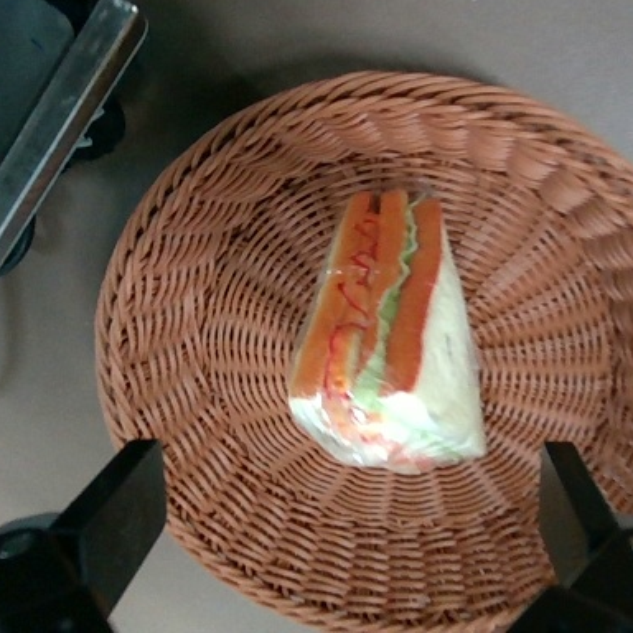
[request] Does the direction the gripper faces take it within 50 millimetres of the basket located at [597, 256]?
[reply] no
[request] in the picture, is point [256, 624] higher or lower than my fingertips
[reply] In the picture, point [256, 624] appears lower than the fingertips.
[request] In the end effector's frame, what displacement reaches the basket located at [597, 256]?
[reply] It's 106 millimetres right, 23 millimetres up and 151 millimetres forward.
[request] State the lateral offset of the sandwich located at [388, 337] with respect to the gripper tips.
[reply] Something like 7 millimetres right.
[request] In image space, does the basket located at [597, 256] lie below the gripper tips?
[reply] No.
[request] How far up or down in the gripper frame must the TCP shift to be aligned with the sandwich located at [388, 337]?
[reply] 10 millimetres up in the wrist view.
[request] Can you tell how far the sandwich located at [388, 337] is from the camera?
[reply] 225 millimetres from the camera.
